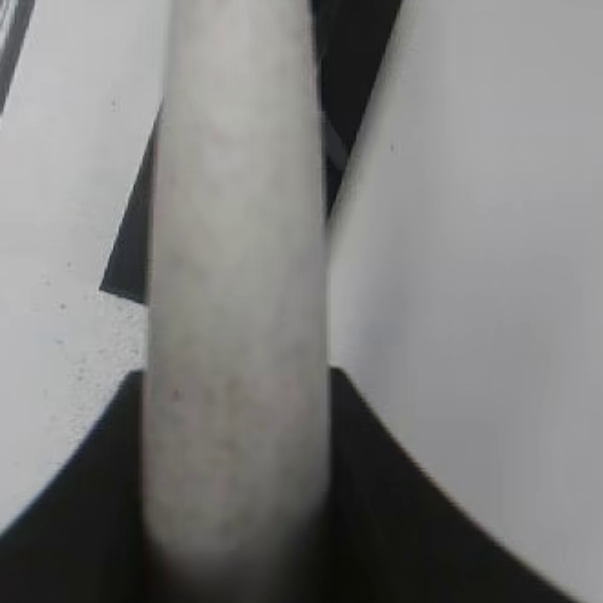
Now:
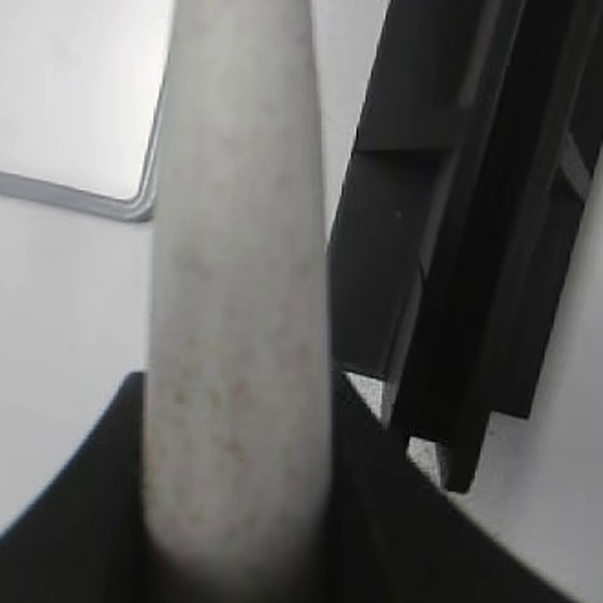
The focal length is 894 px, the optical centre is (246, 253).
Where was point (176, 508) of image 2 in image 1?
moved
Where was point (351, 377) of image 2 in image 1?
[144, 305]
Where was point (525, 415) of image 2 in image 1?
hidden
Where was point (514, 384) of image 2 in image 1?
hidden
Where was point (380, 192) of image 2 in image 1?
hidden
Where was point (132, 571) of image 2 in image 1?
on the gripper
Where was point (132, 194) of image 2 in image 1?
out of view
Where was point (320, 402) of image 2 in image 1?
on the gripper
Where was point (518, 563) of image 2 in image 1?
on the gripper
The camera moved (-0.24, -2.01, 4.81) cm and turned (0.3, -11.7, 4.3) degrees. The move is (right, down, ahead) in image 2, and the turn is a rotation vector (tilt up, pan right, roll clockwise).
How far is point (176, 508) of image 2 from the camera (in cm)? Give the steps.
Match in image 1: it moved, so can't triangulate
Depth by eye ≈ 8.2 cm
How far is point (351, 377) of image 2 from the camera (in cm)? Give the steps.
Match in image 1: (144, 305)
Lens distortion: small
With the camera's turn undone = (144, 305) rotated by (-0.3, 11.7, -4.3) degrees = (331, 310)
Parallax in y = 310 - 377 = -67 px
Pixels from centre = 310 - 253 = 57 px
Depth = (focal length · move down - pixels from centre · move ahead) / parallax = (894 · (-2.01) - 57 · 4.81) / (-67) = (-1796.94 - 274.17) / (-67) = -2071.11 / (-67) = 30.9 cm
